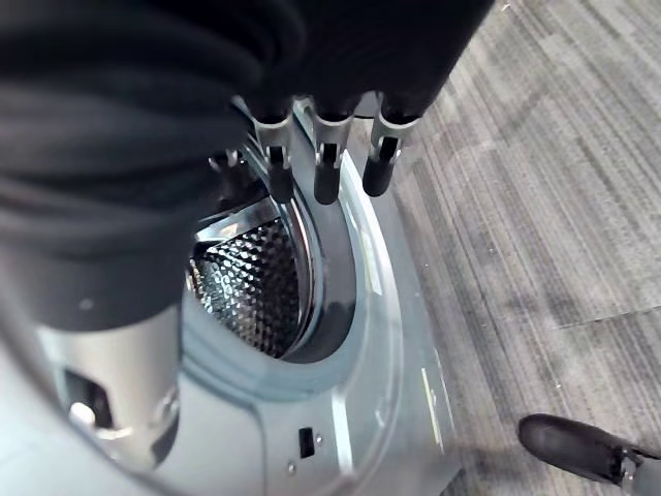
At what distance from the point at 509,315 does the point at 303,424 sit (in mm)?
416

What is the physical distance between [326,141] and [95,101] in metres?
0.125

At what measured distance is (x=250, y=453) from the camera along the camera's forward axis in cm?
16.4

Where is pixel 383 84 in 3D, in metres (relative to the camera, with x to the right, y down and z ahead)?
(0.014, -0.042, 0.074)

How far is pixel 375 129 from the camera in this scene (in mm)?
142

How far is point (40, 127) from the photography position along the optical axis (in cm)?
4.6

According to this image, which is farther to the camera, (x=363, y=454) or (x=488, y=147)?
(x=488, y=147)

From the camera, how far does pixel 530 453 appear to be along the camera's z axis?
430 millimetres

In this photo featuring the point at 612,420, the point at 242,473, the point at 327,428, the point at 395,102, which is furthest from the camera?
the point at 612,420

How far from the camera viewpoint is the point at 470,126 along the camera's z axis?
2.046 feet

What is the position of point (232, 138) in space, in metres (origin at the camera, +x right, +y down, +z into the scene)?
(-0.017, -0.025, 0.062)

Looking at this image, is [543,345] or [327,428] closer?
[327,428]

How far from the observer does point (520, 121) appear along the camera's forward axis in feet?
1.894

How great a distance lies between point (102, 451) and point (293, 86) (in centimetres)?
13.9

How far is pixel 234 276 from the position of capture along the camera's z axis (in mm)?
612

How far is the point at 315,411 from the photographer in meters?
0.214

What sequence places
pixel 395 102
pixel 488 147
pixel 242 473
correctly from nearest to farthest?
pixel 395 102, pixel 242 473, pixel 488 147

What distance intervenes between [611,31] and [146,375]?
0.826m

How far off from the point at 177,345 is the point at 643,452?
0.531m

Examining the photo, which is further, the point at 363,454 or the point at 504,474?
the point at 504,474

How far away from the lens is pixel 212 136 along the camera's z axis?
0.058 meters

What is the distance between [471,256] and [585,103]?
1.015 ft

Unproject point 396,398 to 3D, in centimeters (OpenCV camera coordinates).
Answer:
(6.8, 12.4, 30.5)
